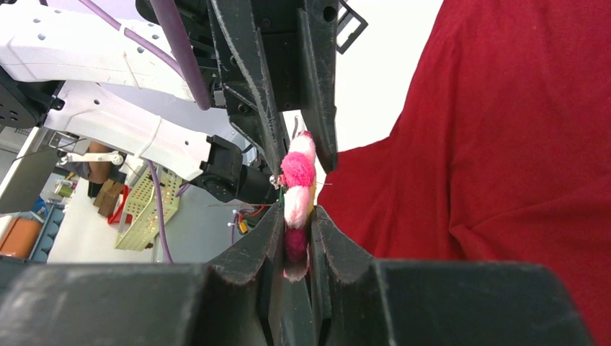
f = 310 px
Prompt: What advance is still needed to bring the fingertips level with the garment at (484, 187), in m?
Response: 0.098 m

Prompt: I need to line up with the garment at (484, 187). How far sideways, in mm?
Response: 177 mm right

